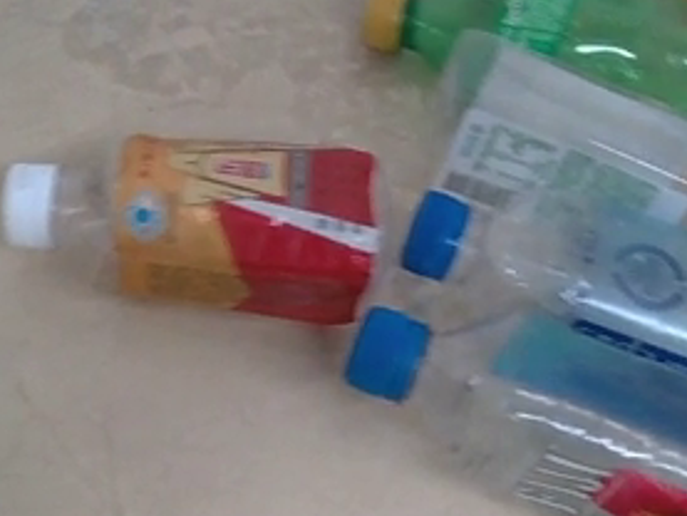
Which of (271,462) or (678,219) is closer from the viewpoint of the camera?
(271,462)

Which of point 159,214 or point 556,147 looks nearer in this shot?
point 159,214

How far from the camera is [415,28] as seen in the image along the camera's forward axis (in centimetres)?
44.6

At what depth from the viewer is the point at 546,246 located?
35.7 cm

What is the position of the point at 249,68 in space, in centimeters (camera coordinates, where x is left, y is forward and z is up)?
(4.3, 44.2, 8.6)

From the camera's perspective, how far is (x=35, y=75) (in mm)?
415

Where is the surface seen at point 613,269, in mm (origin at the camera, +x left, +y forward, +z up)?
(-97, 349, -4)

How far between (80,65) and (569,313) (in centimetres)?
23.4

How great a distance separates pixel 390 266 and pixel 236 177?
0.255ft

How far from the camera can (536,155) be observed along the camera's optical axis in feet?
1.245

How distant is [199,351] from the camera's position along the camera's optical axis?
35.7cm

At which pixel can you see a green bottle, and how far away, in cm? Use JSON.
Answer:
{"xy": [579, 26], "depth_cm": 41.7}

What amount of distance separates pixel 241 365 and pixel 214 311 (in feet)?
0.082

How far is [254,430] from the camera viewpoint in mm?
345

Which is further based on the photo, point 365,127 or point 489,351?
point 365,127

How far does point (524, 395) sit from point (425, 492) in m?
0.051

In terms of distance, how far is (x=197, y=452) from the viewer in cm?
33.5

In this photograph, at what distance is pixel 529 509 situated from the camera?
34.9cm

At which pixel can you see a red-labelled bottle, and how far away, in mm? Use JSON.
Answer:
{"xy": [209, 224], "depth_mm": 325}
